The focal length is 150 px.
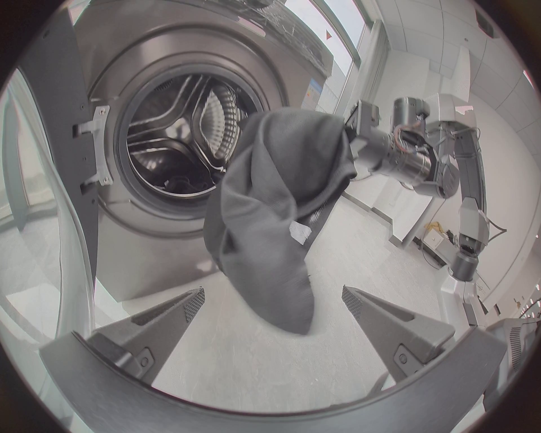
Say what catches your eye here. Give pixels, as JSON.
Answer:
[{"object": "hanging garment", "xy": [271, 226]}]

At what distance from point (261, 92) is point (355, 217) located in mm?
1802

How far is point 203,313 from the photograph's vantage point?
1.286ft

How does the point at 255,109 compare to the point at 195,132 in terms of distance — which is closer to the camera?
the point at 255,109

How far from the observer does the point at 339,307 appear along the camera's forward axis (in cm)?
55.7

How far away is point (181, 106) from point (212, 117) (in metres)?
0.128

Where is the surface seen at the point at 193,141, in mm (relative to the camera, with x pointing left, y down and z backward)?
(280, -271, -462)

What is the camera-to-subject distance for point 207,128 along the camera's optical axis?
0.474 meters

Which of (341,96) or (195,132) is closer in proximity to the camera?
(195,132)

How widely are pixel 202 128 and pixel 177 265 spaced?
472 millimetres

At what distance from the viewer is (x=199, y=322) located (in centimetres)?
36.3

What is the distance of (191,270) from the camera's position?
1.378 ft

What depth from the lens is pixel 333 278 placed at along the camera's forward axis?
708 mm

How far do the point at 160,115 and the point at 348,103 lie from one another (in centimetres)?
201.3

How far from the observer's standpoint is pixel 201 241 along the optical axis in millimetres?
384

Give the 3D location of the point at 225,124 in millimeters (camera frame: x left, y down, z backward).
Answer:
(185, -373, -526)

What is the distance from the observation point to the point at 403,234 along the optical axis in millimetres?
1348

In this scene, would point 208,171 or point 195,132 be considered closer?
point 195,132
